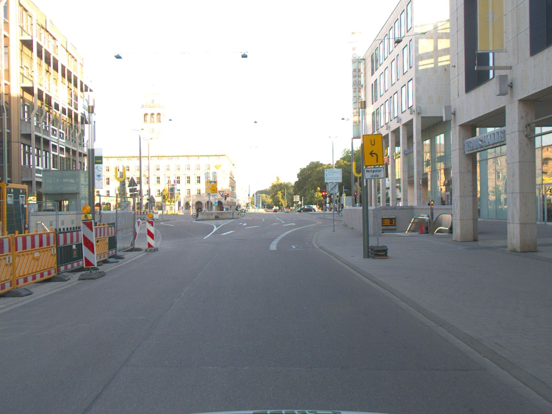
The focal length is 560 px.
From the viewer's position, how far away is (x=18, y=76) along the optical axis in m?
49.1

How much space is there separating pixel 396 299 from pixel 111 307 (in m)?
4.56

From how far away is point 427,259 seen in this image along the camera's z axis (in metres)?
14.9

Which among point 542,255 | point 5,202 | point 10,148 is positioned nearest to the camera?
point 542,255

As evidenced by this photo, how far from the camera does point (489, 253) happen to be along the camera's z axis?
52.3ft

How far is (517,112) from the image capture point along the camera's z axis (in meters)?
16.5

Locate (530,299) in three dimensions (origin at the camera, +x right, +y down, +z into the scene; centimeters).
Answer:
(394, 137, 870)

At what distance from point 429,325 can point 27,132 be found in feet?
162

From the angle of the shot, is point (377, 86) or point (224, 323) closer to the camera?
point (224, 323)

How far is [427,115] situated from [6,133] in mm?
37477

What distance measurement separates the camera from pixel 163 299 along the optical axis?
910 cm

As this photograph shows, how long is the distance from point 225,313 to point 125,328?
60.4 inches

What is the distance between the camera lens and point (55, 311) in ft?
27.4

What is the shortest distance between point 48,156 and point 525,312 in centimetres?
5674

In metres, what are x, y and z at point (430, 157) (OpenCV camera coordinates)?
(15.99, -4.90, 57.82)

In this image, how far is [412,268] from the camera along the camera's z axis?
13.1 m

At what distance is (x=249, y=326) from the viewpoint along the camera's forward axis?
7.01m

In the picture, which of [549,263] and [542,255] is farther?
[542,255]

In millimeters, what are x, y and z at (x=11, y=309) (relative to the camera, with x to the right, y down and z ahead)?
(-4206, 1550, 8812)

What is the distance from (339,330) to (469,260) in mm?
8633

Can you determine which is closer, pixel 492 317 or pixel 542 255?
pixel 492 317

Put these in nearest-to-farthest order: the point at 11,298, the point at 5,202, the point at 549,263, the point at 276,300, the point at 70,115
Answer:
1. the point at 276,300
2. the point at 11,298
3. the point at 549,263
4. the point at 5,202
5. the point at 70,115

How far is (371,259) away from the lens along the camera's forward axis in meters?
15.9
